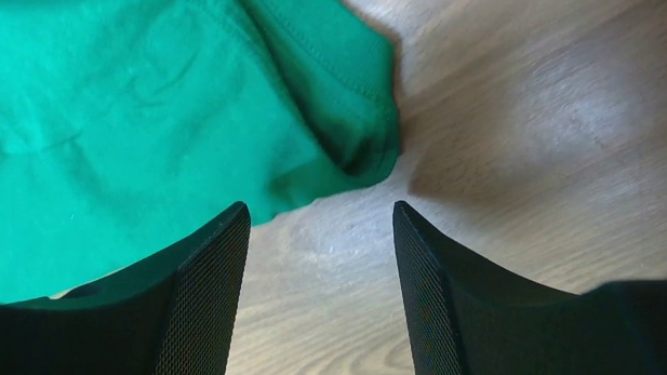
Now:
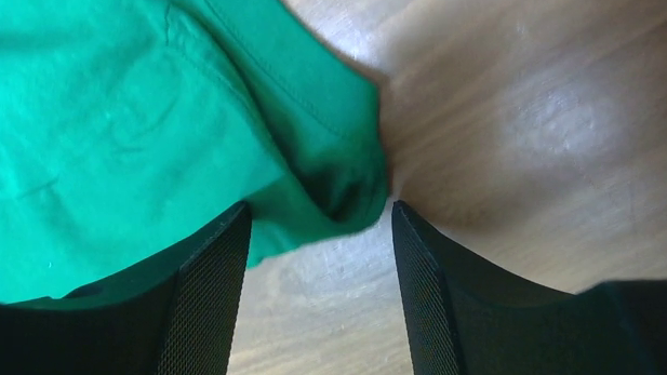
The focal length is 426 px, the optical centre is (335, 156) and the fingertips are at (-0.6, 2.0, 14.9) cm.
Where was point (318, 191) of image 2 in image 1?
[332, 145]
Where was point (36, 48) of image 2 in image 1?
[64, 1]
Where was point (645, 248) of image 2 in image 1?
[651, 209]
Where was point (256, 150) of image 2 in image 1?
[273, 104]
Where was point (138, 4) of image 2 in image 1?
out of view
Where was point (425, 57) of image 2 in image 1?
[440, 15]
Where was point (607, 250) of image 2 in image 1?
[613, 211]
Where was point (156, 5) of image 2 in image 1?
out of view
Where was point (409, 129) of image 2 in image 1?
[422, 85]
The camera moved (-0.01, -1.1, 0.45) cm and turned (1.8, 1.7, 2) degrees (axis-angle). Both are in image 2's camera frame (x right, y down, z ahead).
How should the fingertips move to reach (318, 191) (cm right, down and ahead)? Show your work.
In image 1: (332, 145)
Lens distortion: small
Corrected for the turn = (332, 145) rotated by (-1.8, -1.7, -2) degrees = (319, 159)
Shift in y = 159 - 191 = -32 px
Pixels from centre = 159 - 156 = 3 px
Depth = (focal length * move down - pixels from centre * move ahead) / shift = (426 * (-1.1) - 3 * 0.45) / (-32) = (-468.6 - 1.35) / (-32) = -469.95 / (-32) = 14.7 cm
Right of the camera = (x - centre x) * depth / focal length = (318 - 335) * 14.7 / 426 = -0.6 cm
Down from the camera = (y - centre y) * depth / focal length = (191 - 156) * 14.7 / 426 = 1.2 cm
From the fingertips = (right, down, depth) - fingertips = (-0.6, 1.2, 14.7) - (-0.6, 2.0, 14.9) = (0.0, -0.8, -0.2) cm
Would closing now pinch that exact spot? yes
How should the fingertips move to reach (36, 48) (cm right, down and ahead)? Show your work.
In image 1: (64, 1)
Lens distortion: small
Corrected for the turn = (64, 1) rotated by (-1.8, -1.7, -2) degrees = (44, 23)
Shift in y = 23 - 48 = -25 px
Pixels from centre = 23 - 156 = -133 px
Depth = (focal length * move down - pixels from centre * move ahead) / shift = (426 * (-1.1) - (-133) * 0.45) / (-25) = (-468.6 - (-59.85)) / (-25) = -408.75 / (-25) = 16.4 cm
Right of the camera ≈ -11.7 cm
Down from the camera ≈ -4.3 cm
From the fingertips = (right, down, depth) - fingertips = (-11.7, -4.3, 16.4) - (-0.6, 2.0, 14.9) = (-11.1, -6.3, 1.5) cm
Would closing now pinch that exact spot? no
